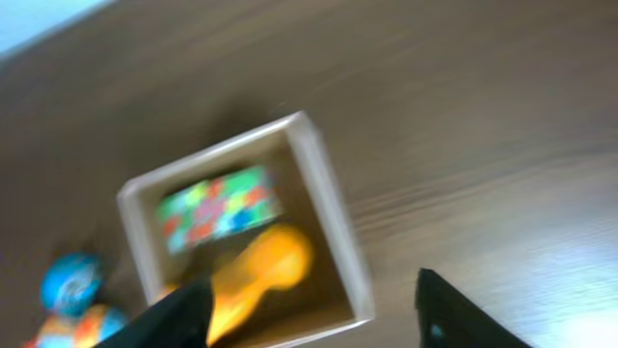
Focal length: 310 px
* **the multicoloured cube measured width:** 6.1cm
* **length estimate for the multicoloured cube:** 12.6cm
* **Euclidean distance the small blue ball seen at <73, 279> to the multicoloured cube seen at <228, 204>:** 22.3cm
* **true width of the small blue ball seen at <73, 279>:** 6.0cm
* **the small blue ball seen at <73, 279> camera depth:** 37.4cm
